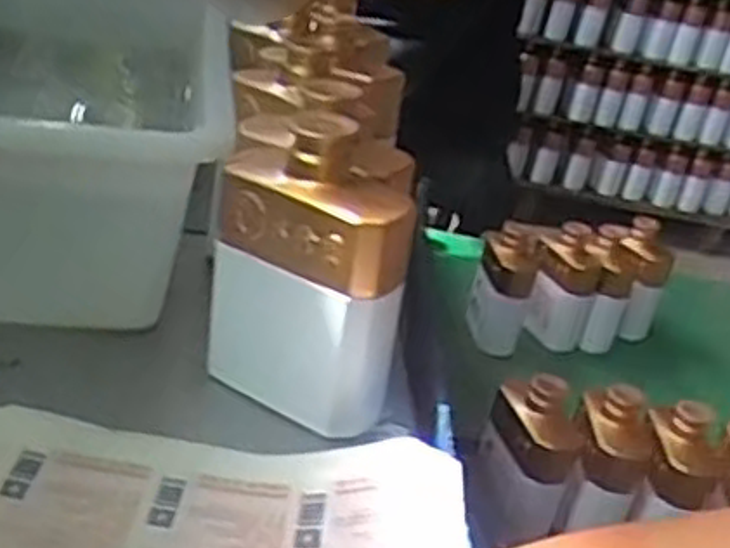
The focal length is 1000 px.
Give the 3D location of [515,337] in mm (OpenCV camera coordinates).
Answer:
(226, 95, 1516)

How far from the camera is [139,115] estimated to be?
0.995m

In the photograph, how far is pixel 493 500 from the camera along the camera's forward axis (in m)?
1.077

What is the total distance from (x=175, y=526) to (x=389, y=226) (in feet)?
0.604

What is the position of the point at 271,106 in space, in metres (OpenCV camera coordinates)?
(-0.065, -0.116, 0.689)

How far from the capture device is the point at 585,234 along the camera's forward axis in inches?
56.94

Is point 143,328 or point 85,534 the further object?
point 143,328

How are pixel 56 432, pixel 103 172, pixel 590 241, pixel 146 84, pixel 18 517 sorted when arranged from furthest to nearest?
pixel 590 241, pixel 146 84, pixel 103 172, pixel 56 432, pixel 18 517

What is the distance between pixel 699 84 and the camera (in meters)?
2.780

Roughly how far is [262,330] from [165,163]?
0.366 ft

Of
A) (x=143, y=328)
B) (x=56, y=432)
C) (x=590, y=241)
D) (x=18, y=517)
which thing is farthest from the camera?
(x=590, y=241)

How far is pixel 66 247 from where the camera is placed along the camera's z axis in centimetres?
62.3

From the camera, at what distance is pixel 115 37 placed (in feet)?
3.300

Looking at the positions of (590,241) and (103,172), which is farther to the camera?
(590,241)

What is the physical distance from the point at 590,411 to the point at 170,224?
0.568 m

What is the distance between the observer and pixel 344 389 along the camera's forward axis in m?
0.576

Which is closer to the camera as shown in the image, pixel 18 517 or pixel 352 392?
pixel 18 517

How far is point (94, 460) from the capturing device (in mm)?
518

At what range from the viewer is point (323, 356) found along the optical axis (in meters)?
0.573

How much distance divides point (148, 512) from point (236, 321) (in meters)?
0.137

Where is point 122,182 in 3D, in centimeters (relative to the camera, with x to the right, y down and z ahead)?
(-14.3, -5.4, 58.1)

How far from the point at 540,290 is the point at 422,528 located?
39.19 inches

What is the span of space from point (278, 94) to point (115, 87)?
1.269 feet
